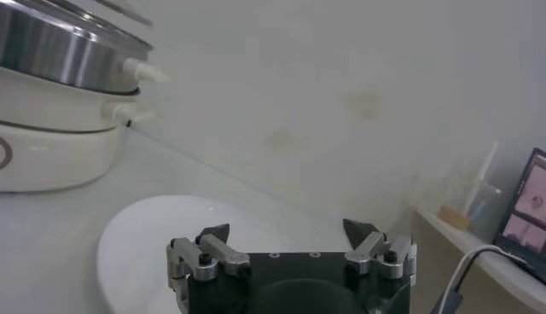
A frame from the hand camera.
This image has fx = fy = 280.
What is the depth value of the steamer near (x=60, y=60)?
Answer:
29.3 centimetres
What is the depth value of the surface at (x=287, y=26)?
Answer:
65.2 centimetres
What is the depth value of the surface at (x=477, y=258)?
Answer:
49.8 centimetres
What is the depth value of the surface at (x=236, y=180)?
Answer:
71.9 centimetres
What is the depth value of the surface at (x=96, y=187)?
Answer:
42.6 centimetres
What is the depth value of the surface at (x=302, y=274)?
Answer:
14.7 centimetres
